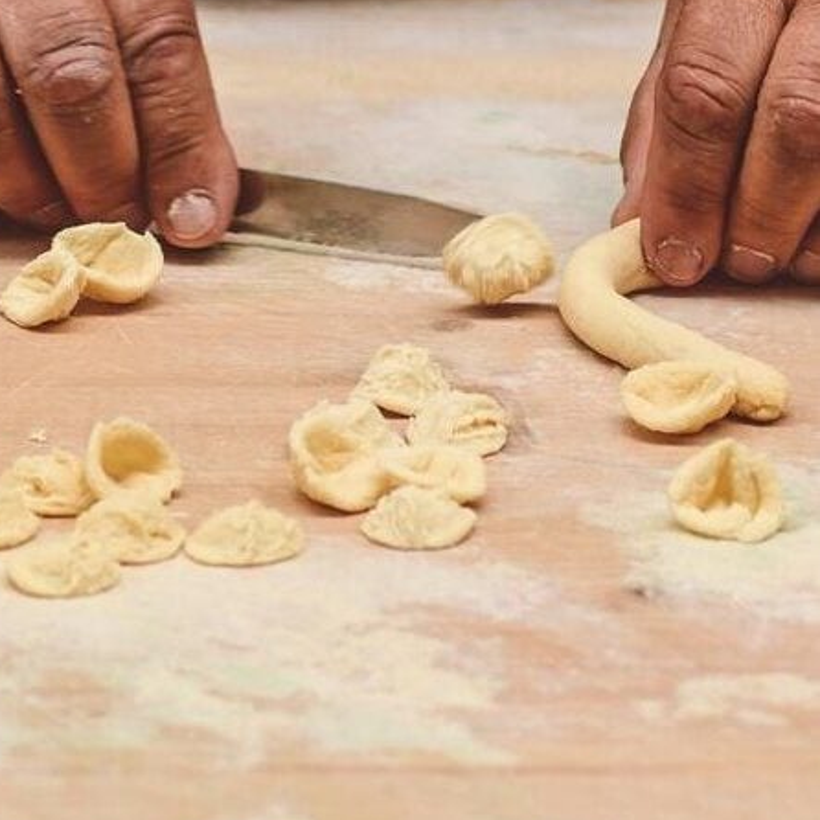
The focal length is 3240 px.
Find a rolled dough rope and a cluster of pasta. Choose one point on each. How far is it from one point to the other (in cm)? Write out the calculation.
Rolled dough rope: at (648, 330), depth ≈ 92.4 cm
Cluster of pasta: at (396, 460), depth ≈ 85.9 cm
Difference in the image plane ≈ 7.9 cm
Depth difference = 92.4 - 85.9 = 6.5 cm
Straight-line distance = √(difference in the image plane² + depth difference²) = √(7.9² + 6.5²) = 10.2 cm
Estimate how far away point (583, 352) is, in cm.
94.1
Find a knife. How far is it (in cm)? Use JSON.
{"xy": [346, 221], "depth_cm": 102.0}
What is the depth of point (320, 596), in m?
0.808
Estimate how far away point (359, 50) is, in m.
1.233
